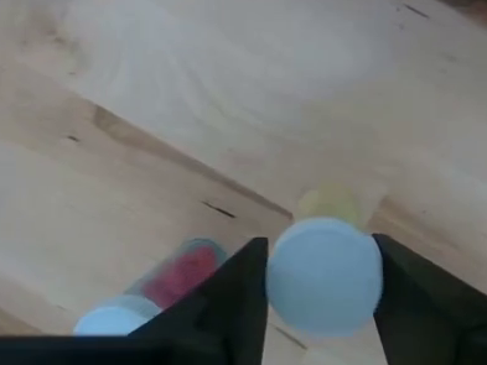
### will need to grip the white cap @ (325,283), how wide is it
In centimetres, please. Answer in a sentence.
A gripper closing on the white cap @ (325,283) needs an opening of about 2.5 cm.

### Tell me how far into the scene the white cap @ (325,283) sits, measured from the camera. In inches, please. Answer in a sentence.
From where the picture was taken, the white cap @ (325,283) is about 3.4 in away.

